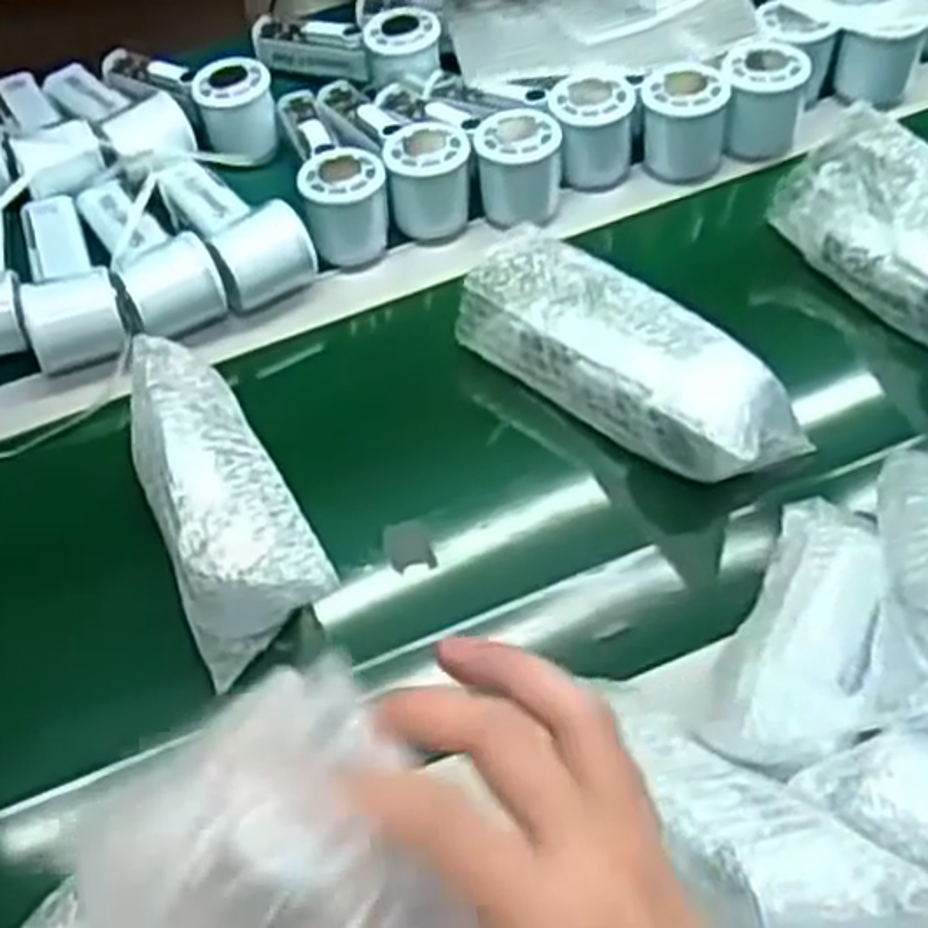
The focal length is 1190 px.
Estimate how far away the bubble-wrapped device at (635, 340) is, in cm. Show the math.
Opposite edges: (489, 249), (811, 452)
True span ~ 22.8 cm
Span in the image = sqrt((811 - 489)**2 + (452 - 249)**2) = 381 px
Distance from the camera = focal length * true span / span in the image = 1190 * 22.8 / 381 = 71.2 cm
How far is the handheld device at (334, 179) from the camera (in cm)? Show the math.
Opposite edges: (311, 91), (352, 269)
True span ~ 12.8 cm
Span in the image = sqrt((352 - 311)**2 + (269 - 91)**2) = 183 px
Distance from the camera = focal length * true span / span in the image = 1190 * 12.8 / 183 = 83.2 cm
